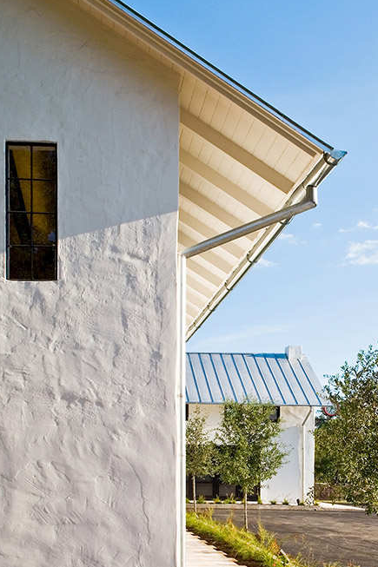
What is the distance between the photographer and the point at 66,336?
23.6 ft

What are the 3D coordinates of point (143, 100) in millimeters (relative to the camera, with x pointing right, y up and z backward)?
(-455, 1845, -7405)

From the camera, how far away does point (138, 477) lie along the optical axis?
7.14 meters

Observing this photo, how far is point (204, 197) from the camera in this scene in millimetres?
10137

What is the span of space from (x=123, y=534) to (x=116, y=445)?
31.5 inches

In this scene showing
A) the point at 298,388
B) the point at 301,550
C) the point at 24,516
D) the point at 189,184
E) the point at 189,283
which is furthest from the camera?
the point at 298,388

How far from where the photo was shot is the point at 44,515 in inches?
276

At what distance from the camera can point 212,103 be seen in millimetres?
7515

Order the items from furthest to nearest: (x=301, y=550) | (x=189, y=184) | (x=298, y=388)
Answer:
(x=298, y=388) > (x=301, y=550) > (x=189, y=184)

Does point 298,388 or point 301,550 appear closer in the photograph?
point 301,550

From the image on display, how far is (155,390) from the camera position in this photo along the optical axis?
23.8 ft

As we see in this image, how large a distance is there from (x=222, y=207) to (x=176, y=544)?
4725mm

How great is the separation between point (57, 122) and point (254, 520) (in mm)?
19234

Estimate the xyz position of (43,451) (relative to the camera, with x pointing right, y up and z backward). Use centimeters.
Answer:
(-133, -154, -706)

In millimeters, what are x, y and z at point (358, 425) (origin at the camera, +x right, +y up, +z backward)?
(2360, -1967, -10597)

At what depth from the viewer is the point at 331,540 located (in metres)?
18.9

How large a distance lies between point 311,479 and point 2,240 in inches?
1122

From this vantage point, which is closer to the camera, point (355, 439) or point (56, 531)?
point (56, 531)

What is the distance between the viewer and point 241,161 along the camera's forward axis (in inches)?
329

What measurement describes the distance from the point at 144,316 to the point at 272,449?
574 inches

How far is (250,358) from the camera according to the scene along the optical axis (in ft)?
121

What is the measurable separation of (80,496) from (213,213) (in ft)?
16.1

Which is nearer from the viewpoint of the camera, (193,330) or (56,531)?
(56,531)
